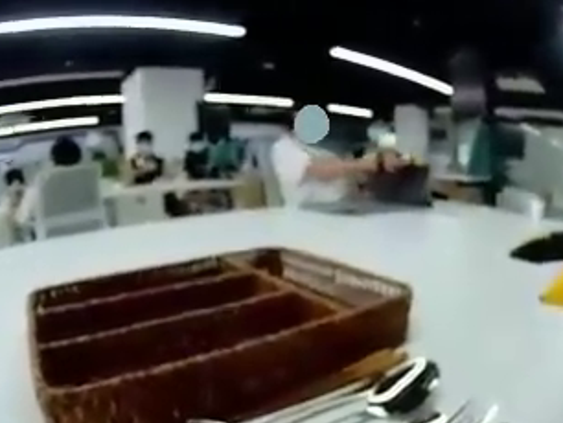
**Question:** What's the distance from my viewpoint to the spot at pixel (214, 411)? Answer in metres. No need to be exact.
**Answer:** 0.24

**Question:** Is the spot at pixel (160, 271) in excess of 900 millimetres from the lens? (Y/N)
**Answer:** N.

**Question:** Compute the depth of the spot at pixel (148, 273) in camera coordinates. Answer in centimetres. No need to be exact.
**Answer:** 46

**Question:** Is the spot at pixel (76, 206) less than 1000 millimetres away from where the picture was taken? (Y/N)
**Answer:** N.

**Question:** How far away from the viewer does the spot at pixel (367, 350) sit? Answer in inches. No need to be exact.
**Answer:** 13

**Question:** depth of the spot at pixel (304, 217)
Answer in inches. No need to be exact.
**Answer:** 47

